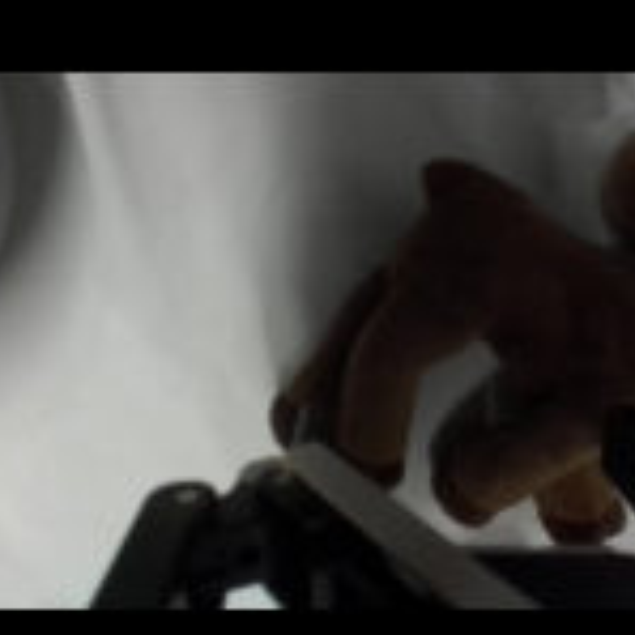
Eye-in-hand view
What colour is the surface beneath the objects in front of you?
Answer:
The surface is white, looking grey where it is in shadow.
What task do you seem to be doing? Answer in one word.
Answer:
Grasping
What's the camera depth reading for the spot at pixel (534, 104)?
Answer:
roughly 183 mm
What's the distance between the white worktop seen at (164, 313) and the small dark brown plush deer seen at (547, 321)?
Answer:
roughly 143 mm
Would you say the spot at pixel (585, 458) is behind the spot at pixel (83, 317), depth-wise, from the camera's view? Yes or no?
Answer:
no
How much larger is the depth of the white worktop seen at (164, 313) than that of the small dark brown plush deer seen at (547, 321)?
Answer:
roughly 58 mm
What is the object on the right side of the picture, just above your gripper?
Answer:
It is a stuffed toy animal with four legs.
